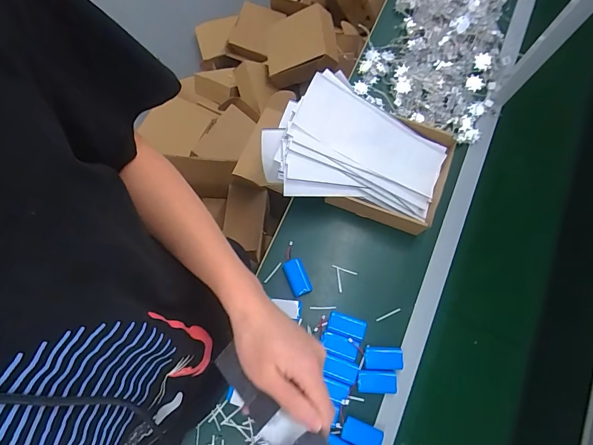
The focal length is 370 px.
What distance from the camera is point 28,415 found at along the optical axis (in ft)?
0.741

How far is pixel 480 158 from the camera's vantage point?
778 mm

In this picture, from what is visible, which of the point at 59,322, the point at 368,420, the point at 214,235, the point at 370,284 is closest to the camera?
the point at 59,322

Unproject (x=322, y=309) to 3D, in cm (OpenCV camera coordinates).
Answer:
(4.8, 16.2, 68.2)

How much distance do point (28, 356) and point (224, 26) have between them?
1622 mm

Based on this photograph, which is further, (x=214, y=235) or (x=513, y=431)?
(x=513, y=431)

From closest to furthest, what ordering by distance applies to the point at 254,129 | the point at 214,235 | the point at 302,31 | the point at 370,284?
1. the point at 214,235
2. the point at 370,284
3. the point at 254,129
4. the point at 302,31

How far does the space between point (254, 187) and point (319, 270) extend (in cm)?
37.9

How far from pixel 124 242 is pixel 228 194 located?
69.8 cm

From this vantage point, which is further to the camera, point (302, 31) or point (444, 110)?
point (302, 31)

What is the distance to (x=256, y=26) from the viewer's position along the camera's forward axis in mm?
1435

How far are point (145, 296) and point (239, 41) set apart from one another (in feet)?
4.720

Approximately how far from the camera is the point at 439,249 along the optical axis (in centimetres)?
71.8

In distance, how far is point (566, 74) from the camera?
0.678m

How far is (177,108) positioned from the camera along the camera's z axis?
1170 mm

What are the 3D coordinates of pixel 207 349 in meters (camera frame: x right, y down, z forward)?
(-0.095, 0.136, 0.392)

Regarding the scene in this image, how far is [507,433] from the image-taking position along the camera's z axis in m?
0.778

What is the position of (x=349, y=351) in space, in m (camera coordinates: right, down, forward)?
(0.093, 0.227, 0.649)

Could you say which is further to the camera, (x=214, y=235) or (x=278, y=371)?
(x=214, y=235)

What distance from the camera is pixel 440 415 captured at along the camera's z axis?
84.8 cm

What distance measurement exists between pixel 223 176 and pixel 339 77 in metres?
0.414

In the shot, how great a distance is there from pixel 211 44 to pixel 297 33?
527 mm

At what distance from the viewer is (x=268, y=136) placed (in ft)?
2.342
